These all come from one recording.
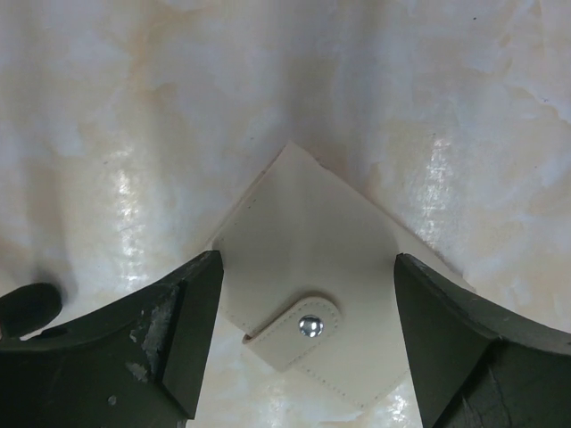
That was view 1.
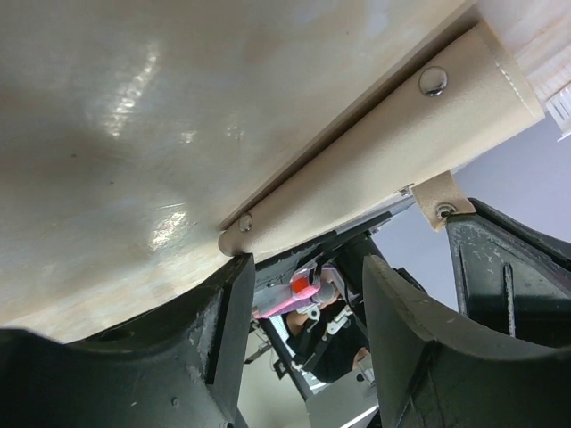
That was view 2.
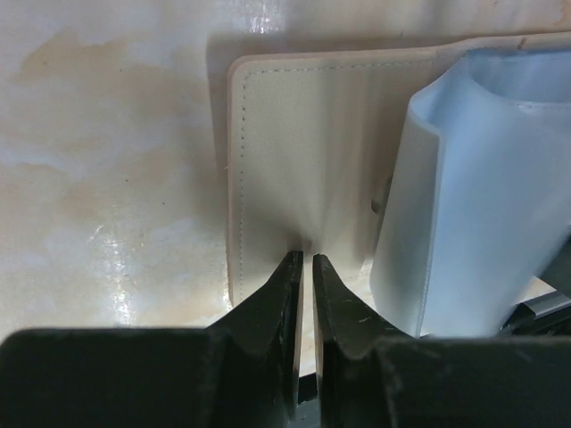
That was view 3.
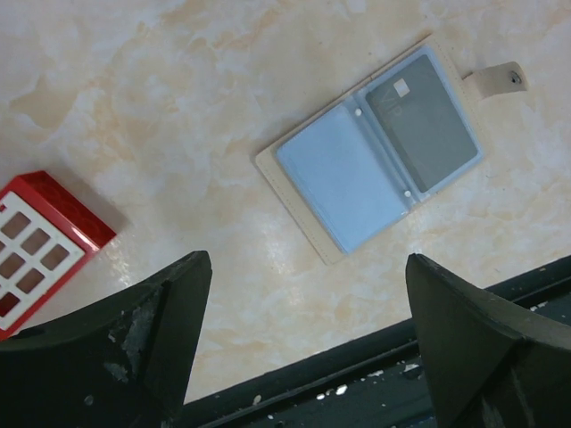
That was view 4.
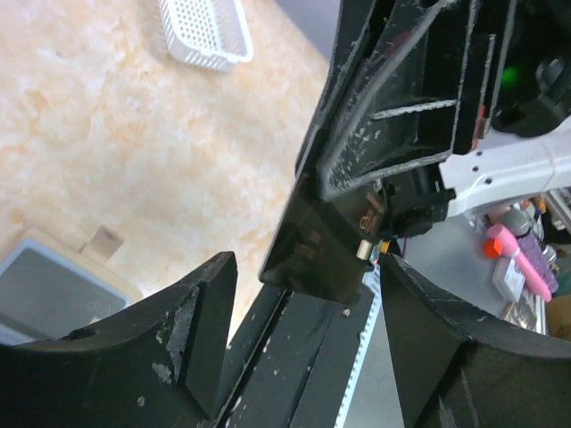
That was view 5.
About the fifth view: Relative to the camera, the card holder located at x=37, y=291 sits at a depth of 12 inches.
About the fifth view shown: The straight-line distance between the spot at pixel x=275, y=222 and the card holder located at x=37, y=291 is 10 inches.
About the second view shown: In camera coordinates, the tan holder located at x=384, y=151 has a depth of 5 inches.
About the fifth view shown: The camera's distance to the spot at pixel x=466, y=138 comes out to 7 inches.
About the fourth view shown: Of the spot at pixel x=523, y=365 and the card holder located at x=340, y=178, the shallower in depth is the spot at pixel x=523, y=365.
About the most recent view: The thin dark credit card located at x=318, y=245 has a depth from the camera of 6 inches.
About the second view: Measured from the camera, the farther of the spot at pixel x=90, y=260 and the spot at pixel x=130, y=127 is the spot at pixel x=90, y=260.
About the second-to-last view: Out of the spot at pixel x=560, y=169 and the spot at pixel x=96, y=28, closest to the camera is the spot at pixel x=96, y=28.
